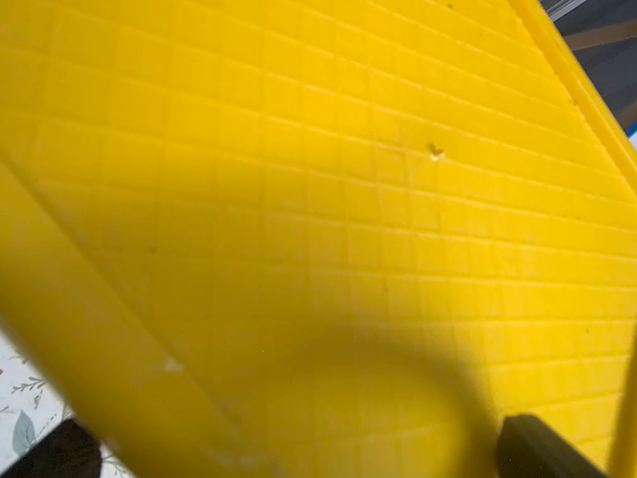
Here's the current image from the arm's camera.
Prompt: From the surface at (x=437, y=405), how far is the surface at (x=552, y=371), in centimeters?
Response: Roughly 4.3 centimeters.

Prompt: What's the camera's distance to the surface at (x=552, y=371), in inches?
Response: Roughly 4.7 inches.

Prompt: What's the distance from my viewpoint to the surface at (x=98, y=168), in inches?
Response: That's 2.6 inches.

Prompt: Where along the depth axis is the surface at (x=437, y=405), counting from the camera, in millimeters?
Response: Somewhere near 95 millimeters.

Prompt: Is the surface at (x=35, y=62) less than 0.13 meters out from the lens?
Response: yes

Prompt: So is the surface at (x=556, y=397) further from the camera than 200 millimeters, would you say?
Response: no

